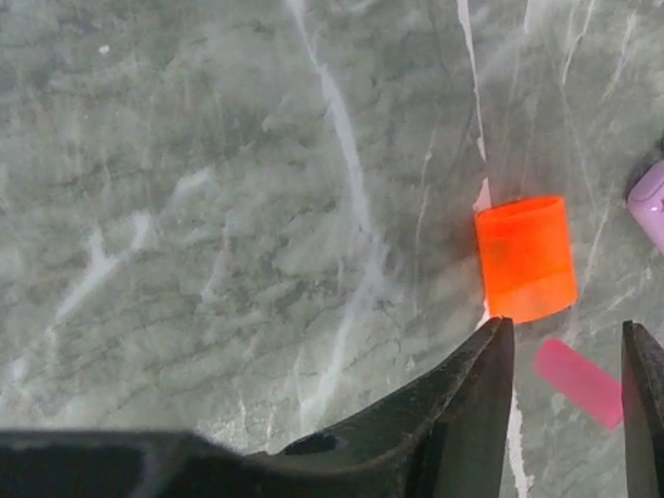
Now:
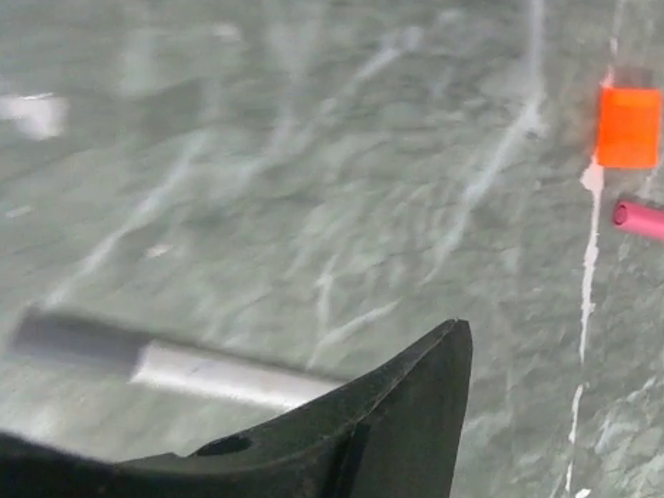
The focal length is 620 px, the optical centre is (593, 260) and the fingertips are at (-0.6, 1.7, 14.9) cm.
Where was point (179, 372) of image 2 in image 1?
out of view
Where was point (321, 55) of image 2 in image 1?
out of view
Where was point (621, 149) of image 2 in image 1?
[521, 292]
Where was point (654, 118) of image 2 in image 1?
[562, 233]
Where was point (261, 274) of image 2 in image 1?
out of view
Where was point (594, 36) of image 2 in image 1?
[446, 143]
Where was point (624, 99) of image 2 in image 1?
[511, 222]
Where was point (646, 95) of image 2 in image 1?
[542, 206]
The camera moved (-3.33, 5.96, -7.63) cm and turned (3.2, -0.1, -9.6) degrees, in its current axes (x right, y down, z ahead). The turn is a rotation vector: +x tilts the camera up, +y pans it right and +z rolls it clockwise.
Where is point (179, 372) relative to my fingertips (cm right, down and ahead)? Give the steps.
Match in image 1: out of view, so can't triangulate
Depth ≈ 19.8 cm
Right of the camera ≈ -13.4 cm
Down from the camera ≈ 3.6 cm
From the fingertips = (right, down, depth) - fingertips = (-13.4, 3.6, 19.8) - (-0.6, 1.7, 14.9) = (-12.8, 1.9, 4.9) cm
Between the fingers? no
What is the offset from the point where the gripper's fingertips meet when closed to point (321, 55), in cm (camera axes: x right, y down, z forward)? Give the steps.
Match in image 1: out of view, so can't triangulate
Depth ≈ 19.4 cm
Right of the camera = (x - centre x) · depth / focal length = (321 - 593) · 19.4 / 620 = -8.5 cm
Down from the camera = (y - centre y) · depth / focal length = (55 - 260) · 19.4 / 620 = -6.4 cm
From the fingertips = (right, down, depth) - fingertips = (-8.5, -6.4, 19.4) - (-0.6, 1.7, 14.9) = (-7.9, -8.1, 4.5) cm
Between the fingers? no
